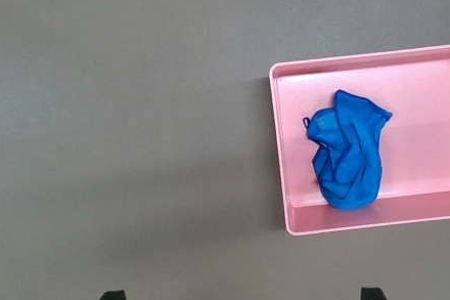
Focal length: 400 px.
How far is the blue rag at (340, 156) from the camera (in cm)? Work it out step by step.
Actual size ≈ 18.0 cm
Edges: (332, 206), (352, 94)
Size in pixels = √((352 - 332)² + (206 - 94)²) = 114 px
Depth = focal length · actual size / size in pixels = 400 · 18.0 / 114 = 63.2 cm
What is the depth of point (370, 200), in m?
0.631
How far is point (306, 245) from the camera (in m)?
0.671
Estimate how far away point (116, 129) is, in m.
0.641
